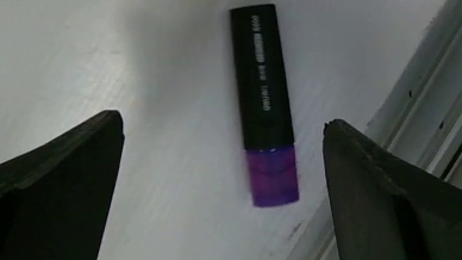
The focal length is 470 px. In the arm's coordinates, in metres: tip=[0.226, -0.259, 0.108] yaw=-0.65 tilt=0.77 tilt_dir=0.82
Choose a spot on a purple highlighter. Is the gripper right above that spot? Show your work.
Purple highlighter: pixel (260, 105)
Spot straight below the gripper: (210, 83)
Offset right in the picture ~ 0.024 m
Offset up in the picture ~ -0.009 m
Picture right, in the arm's axes = (cos(yaw), sin(yaw)) = (cos(-0.65), sin(-0.65)) = (0.796, -0.605)
Picture up, in the arm's axes = (-sin(yaw), cos(yaw)) = (0.605, 0.796)
Move = offset right * picture right + offset up * picture up = 0.024 * (0.796, -0.605) + (-0.009) * (0.605, 0.796) = (0.014, -0.022) m
Target = tip + move = (0.226, -0.259) + (0.014, -0.022) = (0.240, -0.281) m
Distance to move = sqrt(0.014**2 + (-0.022)**2) = 0.026 m
Lined up (within 0.02 m)? 0.026 >= 0.02, so no
